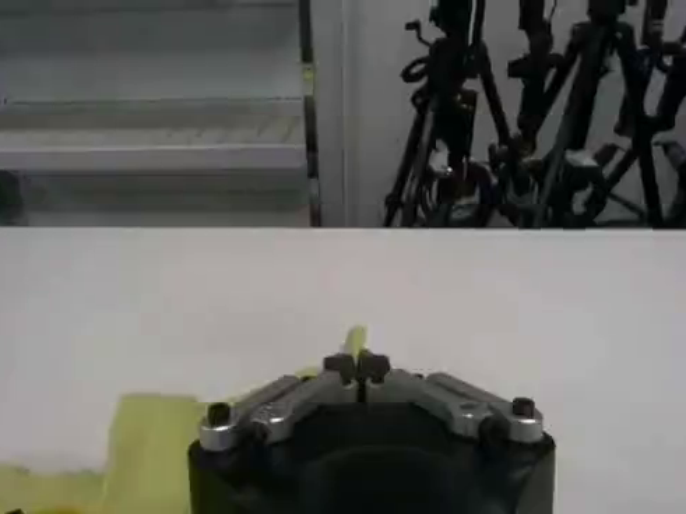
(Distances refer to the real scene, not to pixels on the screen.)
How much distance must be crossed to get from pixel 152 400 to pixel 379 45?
1.16m

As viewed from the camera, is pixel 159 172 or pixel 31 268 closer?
pixel 31 268

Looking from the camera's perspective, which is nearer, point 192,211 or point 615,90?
point 615,90

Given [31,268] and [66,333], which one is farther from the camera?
[31,268]

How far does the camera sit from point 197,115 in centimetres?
102.4

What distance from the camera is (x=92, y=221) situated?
4.261 ft

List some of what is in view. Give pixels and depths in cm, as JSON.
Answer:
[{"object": "shirt", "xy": [152, 435], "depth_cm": 20.8}]

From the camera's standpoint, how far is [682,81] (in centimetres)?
94.8

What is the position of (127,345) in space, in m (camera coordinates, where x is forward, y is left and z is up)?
(0.264, 0.124, -0.051)

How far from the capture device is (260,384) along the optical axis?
0.770 ft

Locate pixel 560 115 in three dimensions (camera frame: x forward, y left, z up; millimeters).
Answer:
(918, -433, 281)

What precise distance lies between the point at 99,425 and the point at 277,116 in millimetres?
877

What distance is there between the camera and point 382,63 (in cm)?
121.2

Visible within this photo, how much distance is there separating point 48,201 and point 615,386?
1.43 m

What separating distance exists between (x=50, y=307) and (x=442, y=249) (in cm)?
27.4

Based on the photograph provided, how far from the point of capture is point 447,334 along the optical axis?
266mm

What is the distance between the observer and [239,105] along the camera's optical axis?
3.555ft

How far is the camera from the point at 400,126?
1.27m
